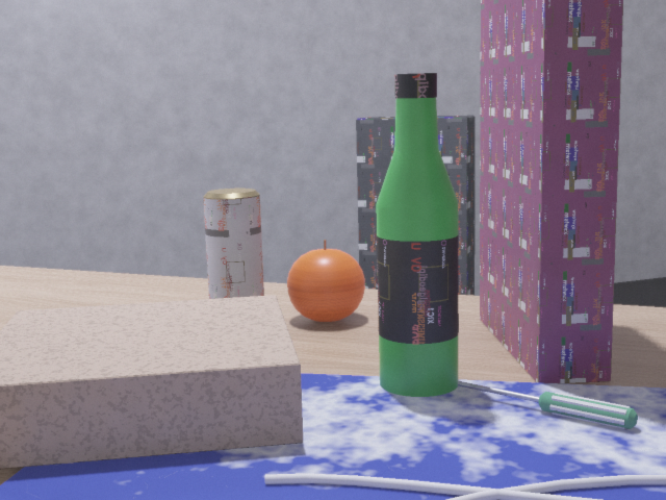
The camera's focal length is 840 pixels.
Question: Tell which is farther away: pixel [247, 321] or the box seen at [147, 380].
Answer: pixel [247, 321]

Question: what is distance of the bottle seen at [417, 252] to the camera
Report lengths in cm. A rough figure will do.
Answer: 59

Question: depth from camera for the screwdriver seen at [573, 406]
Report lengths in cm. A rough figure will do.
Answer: 56

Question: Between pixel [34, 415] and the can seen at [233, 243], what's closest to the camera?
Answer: pixel [34, 415]

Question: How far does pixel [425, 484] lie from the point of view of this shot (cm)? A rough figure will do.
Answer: 46

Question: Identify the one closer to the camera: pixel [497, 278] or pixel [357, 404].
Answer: pixel [357, 404]

